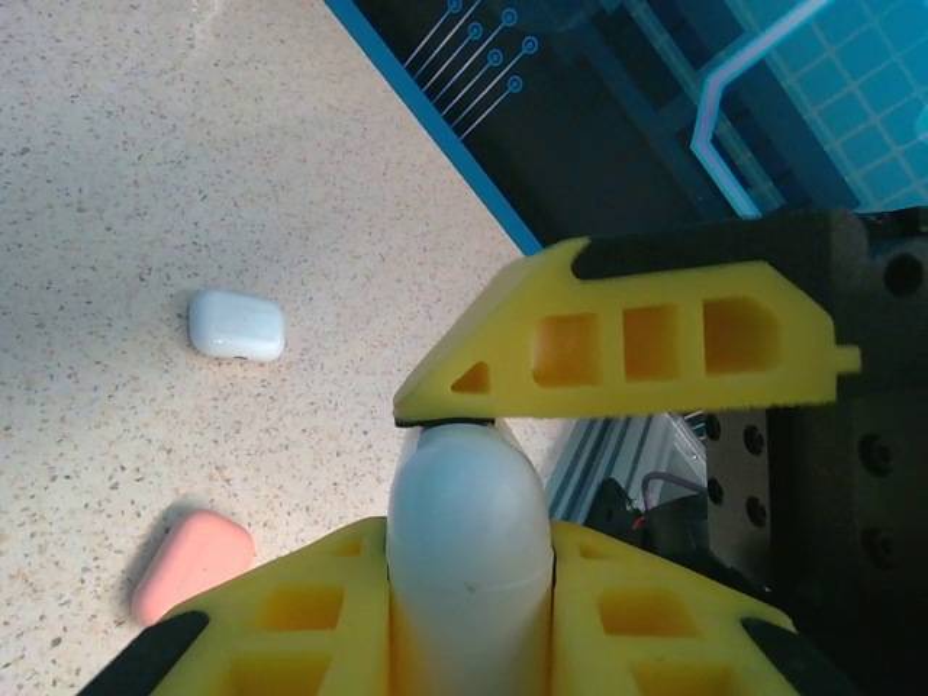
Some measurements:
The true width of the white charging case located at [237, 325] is 6cm.
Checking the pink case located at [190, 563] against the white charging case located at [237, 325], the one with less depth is the pink case.
